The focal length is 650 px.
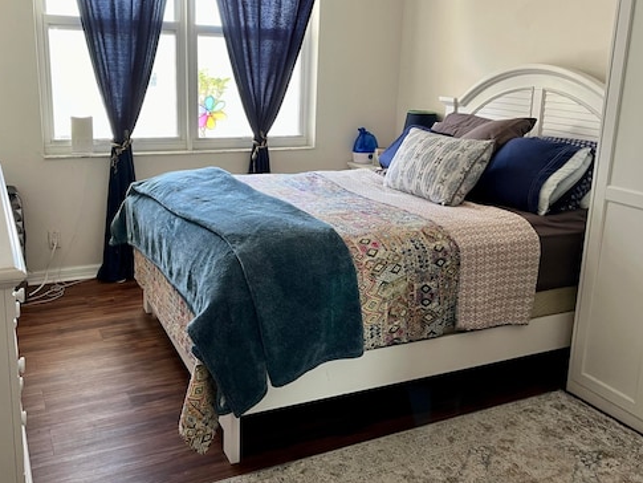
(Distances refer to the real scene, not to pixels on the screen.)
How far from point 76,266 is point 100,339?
1.05 meters

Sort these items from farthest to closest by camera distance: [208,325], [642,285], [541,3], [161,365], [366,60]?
[366,60] > [541,3] > [161,365] > [642,285] > [208,325]

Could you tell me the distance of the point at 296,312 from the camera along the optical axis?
232cm

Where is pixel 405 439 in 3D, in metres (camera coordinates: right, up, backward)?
(0.33, -0.78, -2.62)

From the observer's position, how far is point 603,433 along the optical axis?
8.93 ft

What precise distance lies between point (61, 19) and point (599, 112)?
10.5 ft

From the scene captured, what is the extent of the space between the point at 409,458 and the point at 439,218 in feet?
3.36

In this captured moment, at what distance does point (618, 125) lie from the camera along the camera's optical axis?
2.65 meters

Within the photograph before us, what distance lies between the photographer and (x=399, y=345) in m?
2.66

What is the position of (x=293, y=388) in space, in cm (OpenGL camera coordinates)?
(-11, -55, -248)

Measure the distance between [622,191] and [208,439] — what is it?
1.88 metres

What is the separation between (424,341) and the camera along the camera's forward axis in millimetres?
2716

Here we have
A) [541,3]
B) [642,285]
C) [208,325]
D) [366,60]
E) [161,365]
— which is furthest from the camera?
[366,60]

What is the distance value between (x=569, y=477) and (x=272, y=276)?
1298 mm

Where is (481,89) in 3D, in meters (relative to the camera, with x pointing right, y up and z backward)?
(1.04, 0.98, -4.21)

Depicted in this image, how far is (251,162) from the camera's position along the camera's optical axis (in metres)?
4.69

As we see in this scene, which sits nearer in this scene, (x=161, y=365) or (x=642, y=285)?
(x=642, y=285)

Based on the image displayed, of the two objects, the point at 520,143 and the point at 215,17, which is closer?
the point at 520,143

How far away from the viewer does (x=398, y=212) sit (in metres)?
2.98

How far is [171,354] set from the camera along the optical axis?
328cm

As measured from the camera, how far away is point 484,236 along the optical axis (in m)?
2.78

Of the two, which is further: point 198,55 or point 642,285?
point 198,55

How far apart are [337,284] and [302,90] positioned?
2818 mm
